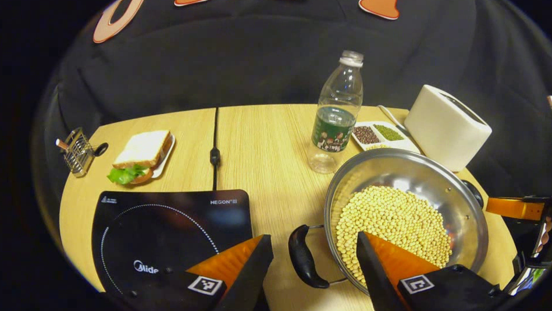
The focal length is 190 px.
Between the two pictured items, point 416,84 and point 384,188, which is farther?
point 416,84

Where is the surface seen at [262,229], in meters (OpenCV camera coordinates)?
(-0.023, 0.118, 0.244)

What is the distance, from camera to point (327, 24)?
0.343 metres

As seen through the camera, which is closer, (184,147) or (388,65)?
(184,147)

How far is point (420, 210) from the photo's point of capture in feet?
0.727

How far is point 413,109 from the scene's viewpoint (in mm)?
361

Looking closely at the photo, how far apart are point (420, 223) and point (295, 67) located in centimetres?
50.3

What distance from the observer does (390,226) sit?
21.4 cm

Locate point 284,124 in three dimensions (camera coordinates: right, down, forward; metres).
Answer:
(0.018, -0.083, 0.436)

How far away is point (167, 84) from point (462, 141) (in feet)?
2.495

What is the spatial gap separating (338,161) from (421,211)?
18.0cm

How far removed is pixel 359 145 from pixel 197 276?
0.396 metres

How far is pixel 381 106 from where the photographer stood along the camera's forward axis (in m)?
0.526

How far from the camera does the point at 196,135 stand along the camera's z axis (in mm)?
399

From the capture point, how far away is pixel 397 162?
0.251 metres

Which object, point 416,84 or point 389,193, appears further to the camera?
point 416,84

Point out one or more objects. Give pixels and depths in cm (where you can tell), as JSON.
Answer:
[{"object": "plated sandwich", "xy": [142, 155]}, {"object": "clear bottle", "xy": [338, 113]}, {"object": "black induction cooktop", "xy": [164, 230], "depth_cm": 18.8}, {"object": "small wire rack", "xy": [75, 151]}]

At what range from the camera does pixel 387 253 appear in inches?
3.63
